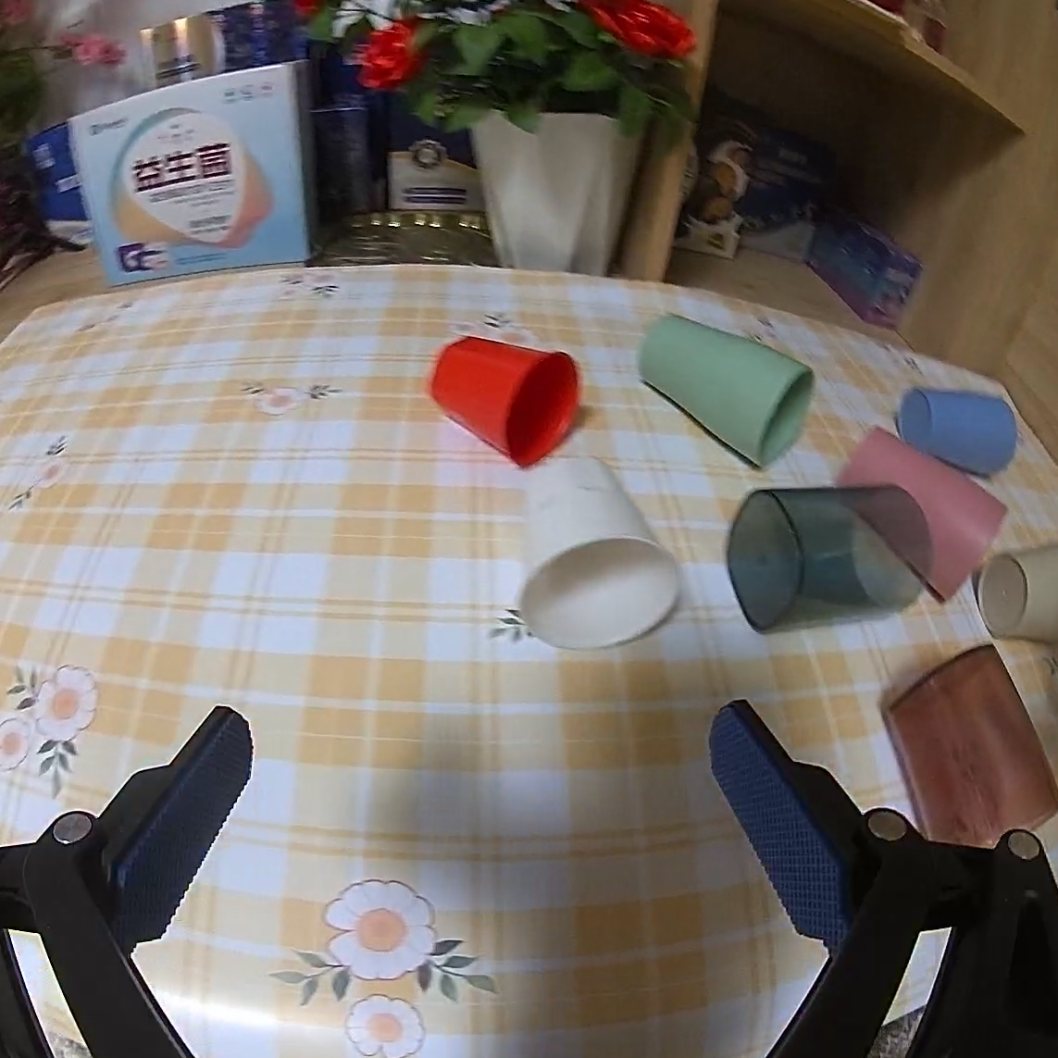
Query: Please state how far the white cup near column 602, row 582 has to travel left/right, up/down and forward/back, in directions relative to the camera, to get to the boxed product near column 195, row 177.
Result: Left by 35.1 cm, up by 40.6 cm, forward by 23.4 cm.
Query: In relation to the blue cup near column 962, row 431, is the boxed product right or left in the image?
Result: Left.
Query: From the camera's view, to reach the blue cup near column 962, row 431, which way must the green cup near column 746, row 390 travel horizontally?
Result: Right.
